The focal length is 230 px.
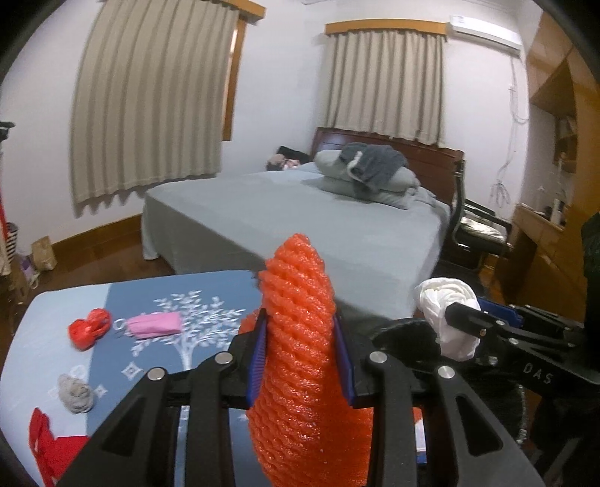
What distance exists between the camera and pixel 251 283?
466 millimetres

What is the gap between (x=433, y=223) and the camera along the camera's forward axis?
124.9 cm

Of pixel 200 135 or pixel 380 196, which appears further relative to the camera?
pixel 200 135

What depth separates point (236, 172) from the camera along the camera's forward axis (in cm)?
253.0

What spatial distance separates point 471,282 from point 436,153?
1295mm

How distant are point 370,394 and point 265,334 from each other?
56 mm

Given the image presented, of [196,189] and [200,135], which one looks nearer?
[196,189]

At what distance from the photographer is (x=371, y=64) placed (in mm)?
1845

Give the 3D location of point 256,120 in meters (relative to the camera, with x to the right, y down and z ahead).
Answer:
(-0.524, -1.642, 2.425)

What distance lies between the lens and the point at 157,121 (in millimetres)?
1477

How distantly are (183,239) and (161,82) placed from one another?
156.7cm

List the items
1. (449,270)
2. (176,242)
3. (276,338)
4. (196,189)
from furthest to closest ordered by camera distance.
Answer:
(449,270) → (196,189) → (176,242) → (276,338)

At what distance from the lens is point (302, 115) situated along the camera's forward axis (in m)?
2.719

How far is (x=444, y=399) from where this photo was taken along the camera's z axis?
0.048 meters

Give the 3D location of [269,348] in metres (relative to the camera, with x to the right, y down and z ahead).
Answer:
(-0.014, 0.042, 0.098)

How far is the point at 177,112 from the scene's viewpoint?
1.577 metres

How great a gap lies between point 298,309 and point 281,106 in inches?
126.58

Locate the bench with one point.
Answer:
(68, 318)
